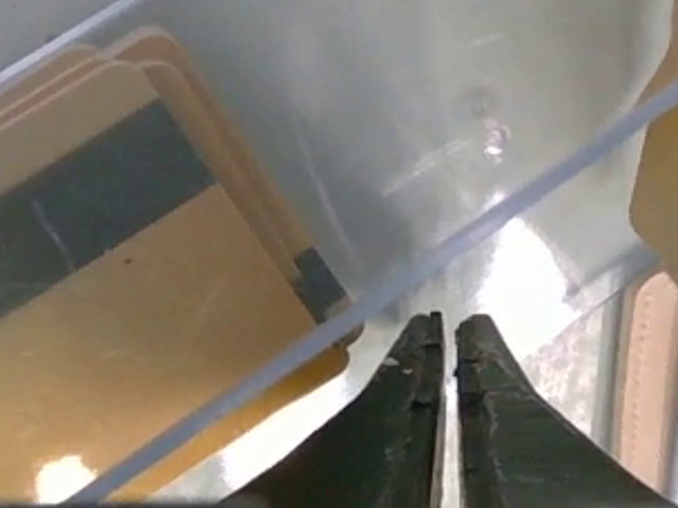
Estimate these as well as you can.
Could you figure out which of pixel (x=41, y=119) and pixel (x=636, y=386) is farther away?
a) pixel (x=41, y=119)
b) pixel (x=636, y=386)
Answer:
b
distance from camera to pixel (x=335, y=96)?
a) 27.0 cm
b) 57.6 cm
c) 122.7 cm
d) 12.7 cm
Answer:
d
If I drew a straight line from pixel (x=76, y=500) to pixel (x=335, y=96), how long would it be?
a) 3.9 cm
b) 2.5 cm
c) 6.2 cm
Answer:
c
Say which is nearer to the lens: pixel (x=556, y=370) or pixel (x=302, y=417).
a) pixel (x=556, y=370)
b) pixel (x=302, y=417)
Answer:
b
